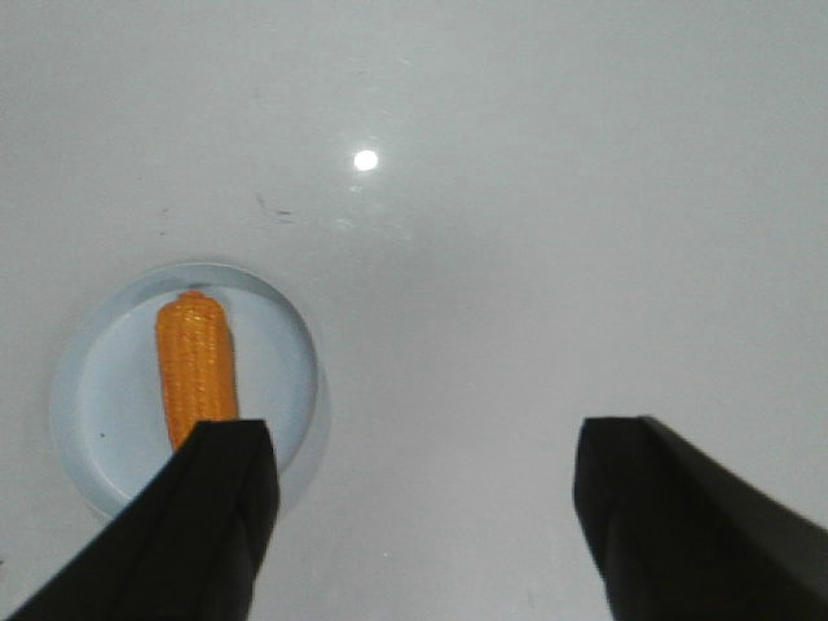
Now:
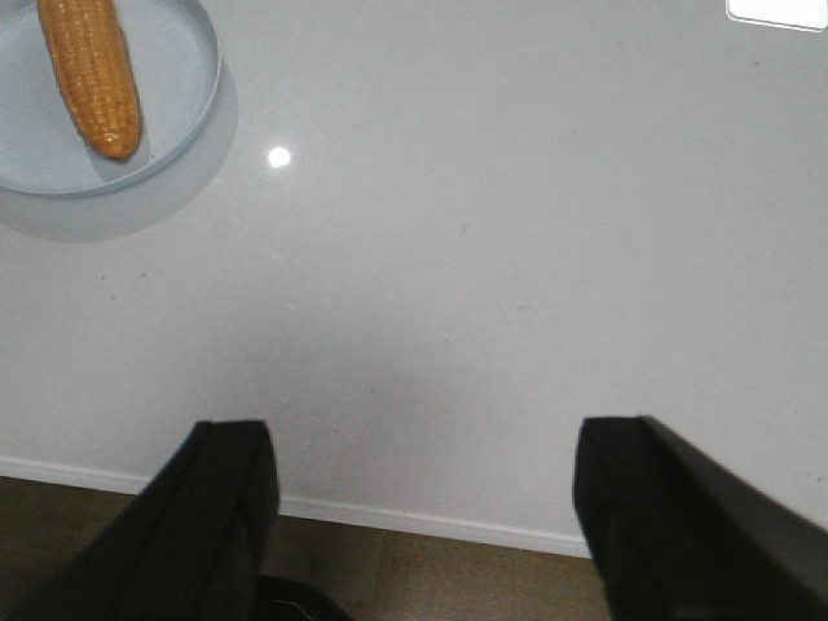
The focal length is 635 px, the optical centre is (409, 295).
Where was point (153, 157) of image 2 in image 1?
hidden
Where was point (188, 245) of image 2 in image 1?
[271, 583]
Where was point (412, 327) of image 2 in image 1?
out of view
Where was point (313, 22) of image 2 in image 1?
[414, 339]
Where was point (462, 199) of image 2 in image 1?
[539, 570]
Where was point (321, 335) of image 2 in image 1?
out of view
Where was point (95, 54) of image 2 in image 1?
[206, 397]
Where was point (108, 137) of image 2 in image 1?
hidden
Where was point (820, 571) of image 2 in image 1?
on the gripper
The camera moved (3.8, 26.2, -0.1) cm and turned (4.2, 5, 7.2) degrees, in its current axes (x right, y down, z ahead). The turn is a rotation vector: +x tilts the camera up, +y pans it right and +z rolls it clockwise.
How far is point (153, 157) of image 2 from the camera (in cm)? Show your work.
Match in image 1: hidden, so can't triangulate
Depth by eye ≈ 41.8 cm
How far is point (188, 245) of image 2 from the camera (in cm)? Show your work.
Match in image 1: (271, 583)
Lens distortion: small
With the camera's turn undone = (271, 583) rotated by (-4.2, -5, -7.2) degrees = (248, 668)
Shift in y = 668 − 245 = 423 px
Pixels from centre = 668 − 295 = 373 px
Depth = (focal length × move down − pixels from centre × move ahead) / shift = (635 × 26.2 − 373 × (-0.1)) / 423 = (16637 − (-37.3)) / 423 = 16674.3 / 423 = 39.4 cm
